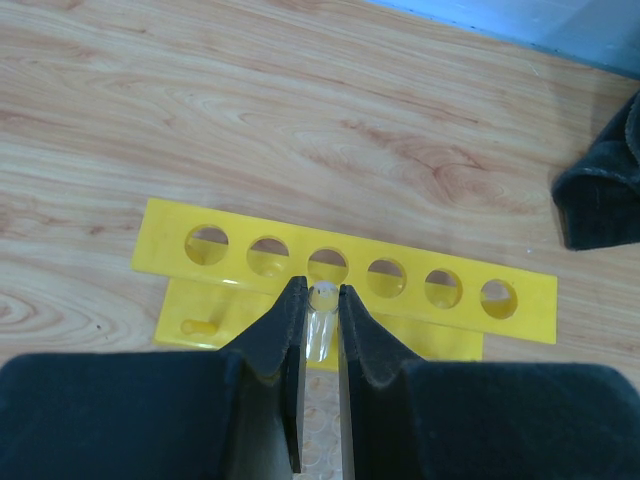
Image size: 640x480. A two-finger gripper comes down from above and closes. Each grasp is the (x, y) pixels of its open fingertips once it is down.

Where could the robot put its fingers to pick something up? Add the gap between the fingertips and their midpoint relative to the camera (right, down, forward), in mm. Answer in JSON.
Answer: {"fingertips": [[341, 321], [354, 232]], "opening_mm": 54, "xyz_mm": [13, 19, 235]}

